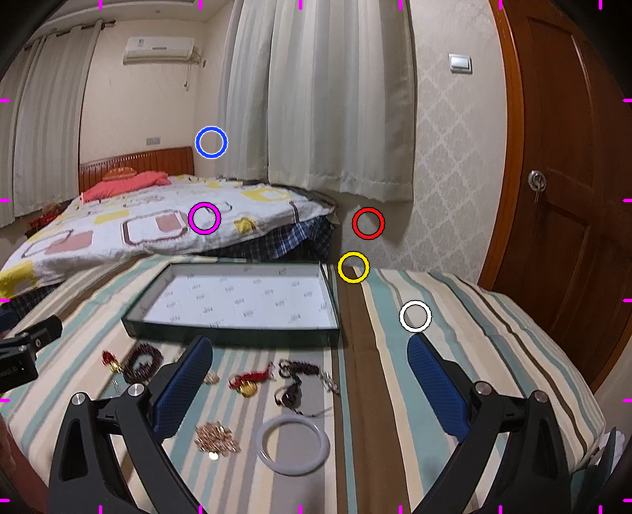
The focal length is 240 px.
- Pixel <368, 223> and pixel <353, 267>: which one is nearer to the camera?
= pixel <353, 267>
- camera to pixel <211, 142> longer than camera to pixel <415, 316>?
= Yes.
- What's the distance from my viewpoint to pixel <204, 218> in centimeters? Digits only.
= 83.5
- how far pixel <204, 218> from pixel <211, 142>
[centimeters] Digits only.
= 170.0
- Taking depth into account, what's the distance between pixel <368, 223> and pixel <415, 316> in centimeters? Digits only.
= 69.5
